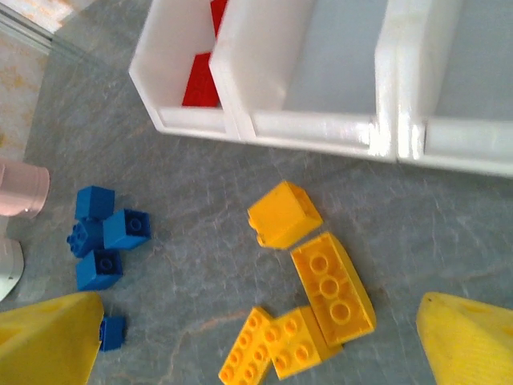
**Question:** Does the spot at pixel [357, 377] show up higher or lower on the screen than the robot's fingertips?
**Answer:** The spot at pixel [357, 377] is lower in the photo.

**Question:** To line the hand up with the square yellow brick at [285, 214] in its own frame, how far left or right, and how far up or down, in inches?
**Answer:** The sideways and vertical offset from the gripper's axis to the square yellow brick at [285, 214] is 0.7in right and 1.5in down.

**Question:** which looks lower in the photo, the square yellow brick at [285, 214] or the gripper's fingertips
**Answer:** The gripper's fingertips are lower in the photo.

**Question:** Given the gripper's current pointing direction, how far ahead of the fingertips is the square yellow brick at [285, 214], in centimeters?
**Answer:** Along where the gripper points, the separation between its tips and the square yellow brick at [285, 214] is 12.1cm.

